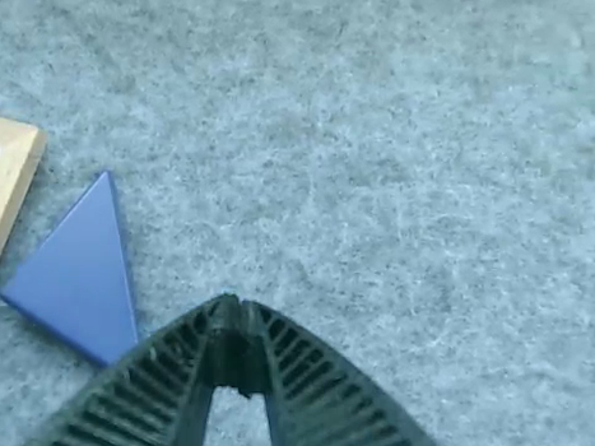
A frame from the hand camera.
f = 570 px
Estimate the true distance between the surface at x=40, y=403 and the surface at x=209, y=362. Measure in cm.

7.4

Give an estimate of the distance between the surface at x=464, y=193 and the surface at x=590, y=319. Measure in cm.

5.4

Tell me how far into the scene the surface at x=40, y=403 sits, measured from the camera. Measure in cm.

15.6

Say which is more distant from the camera: the surface at x=590, y=319 or the surface at x=209, y=362.

surface at x=590, y=319

From this vantage point, how far off is the surface at x=577, y=345? Measure in cm.

17.8

